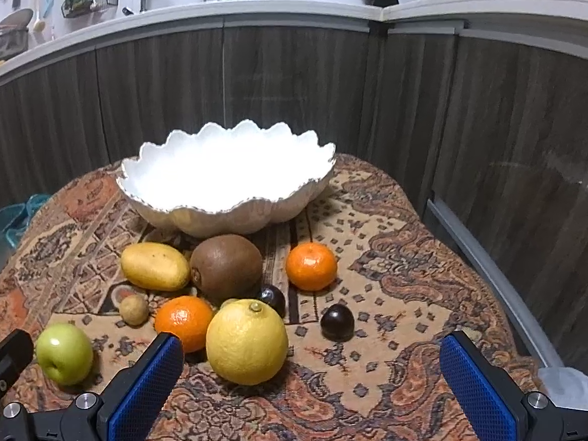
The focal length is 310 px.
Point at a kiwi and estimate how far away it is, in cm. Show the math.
Pixel: (226, 263)
Edges: (191, 275), (261, 258)
Size in the image = √((261 - 191)² + (275 - 258)²) = 72 px
Real size ≈ 6.2 cm
Distance from the camera = focal length × real size / size in the image = 310 × 6.2 / 72 = 26.7 cm
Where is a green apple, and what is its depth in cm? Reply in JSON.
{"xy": [63, 349], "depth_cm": 15.6}
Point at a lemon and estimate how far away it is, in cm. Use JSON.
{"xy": [245, 340], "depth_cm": 16.9}
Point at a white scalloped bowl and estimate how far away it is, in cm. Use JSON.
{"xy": [215, 181], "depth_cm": 44.6}
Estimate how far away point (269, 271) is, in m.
0.30
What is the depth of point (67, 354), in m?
0.16
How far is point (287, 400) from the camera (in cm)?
19.0
